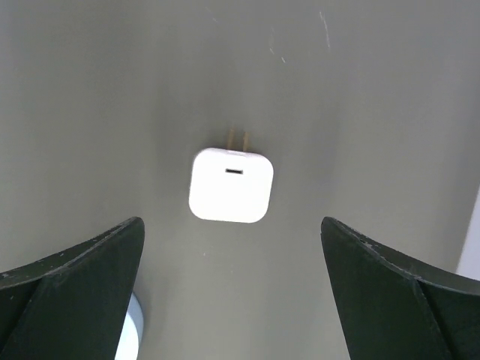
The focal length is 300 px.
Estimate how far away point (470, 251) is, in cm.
33.2
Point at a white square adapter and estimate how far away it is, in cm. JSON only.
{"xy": [230, 185], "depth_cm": 24.0}
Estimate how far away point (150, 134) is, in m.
0.234
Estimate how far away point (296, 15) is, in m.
0.242
